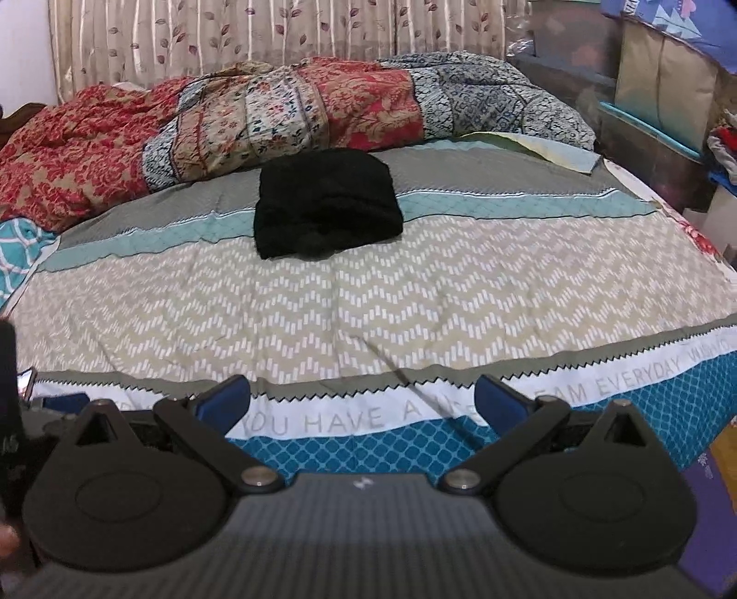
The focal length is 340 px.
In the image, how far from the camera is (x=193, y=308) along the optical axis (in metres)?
0.369

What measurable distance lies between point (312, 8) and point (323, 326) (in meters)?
1.191

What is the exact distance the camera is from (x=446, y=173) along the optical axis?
59.4 centimetres

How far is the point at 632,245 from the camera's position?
1.312 ft

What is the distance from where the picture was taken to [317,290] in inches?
15.13

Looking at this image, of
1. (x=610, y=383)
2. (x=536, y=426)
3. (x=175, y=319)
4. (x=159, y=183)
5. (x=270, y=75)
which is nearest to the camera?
(x=536, y=426)

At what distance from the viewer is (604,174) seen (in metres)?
0.593

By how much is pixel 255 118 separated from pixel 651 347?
757 mm

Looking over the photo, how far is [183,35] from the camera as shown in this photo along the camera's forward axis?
83.3cm

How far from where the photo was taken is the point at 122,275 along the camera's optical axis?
432 mm

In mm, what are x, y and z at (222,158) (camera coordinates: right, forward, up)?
(-282, 620, 285)

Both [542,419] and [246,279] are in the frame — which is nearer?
[542,419]

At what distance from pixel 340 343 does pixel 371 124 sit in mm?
522

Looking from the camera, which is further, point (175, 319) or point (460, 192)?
point (460, 192)

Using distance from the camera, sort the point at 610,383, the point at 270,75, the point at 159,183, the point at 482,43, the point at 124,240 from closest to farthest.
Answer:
the point at 610,383
the point at 124,240
the point at 159,183
the point at 270,75
the point at 482,43

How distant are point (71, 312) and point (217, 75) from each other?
0.751 m

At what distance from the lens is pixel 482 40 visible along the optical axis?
1.020m

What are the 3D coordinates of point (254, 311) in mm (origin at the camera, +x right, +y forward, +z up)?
(-118, 366, -14)

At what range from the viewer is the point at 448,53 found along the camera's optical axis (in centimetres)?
81.6

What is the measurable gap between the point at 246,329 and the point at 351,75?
2.051ft

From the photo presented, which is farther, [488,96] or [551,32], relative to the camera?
[551,32]

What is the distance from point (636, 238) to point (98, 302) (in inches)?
32.09

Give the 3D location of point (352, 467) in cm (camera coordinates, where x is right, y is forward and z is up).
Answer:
(-0.6, 22.8, -12.2)
